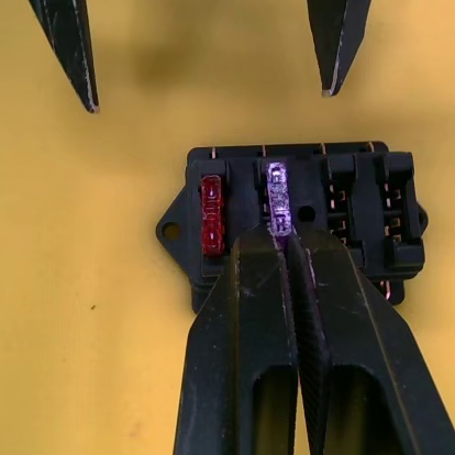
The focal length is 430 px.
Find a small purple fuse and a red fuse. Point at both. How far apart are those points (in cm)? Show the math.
Small purple fuse: pixel (278, 193), depth ≈ 11.4 cm
Red fuse: pixel (212, 193), depth ≈ 11.4 cm
Offset in the image plane ≈ 1.8 cm
Depth offset = 11.4 − 11.4 = 0.0 cm
Total distance = √(offset in the image plane² + depth offset²) = √(1.8² + 0.0²) = 1.8 cm
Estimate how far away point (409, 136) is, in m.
0.153
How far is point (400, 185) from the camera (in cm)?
12.1
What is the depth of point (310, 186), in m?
0.120
